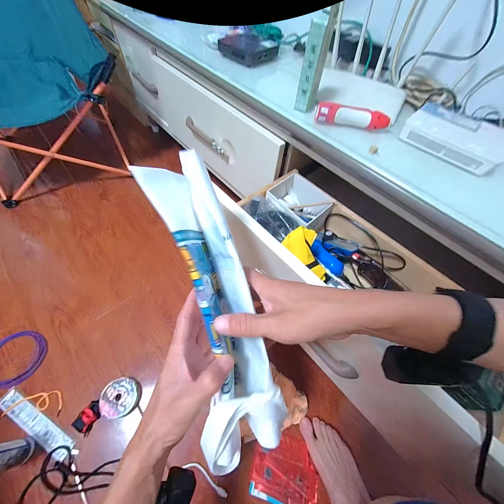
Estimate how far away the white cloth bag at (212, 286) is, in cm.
25.4
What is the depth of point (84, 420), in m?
0.481
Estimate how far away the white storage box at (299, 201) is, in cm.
52.2
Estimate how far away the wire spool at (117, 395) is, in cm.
51.4
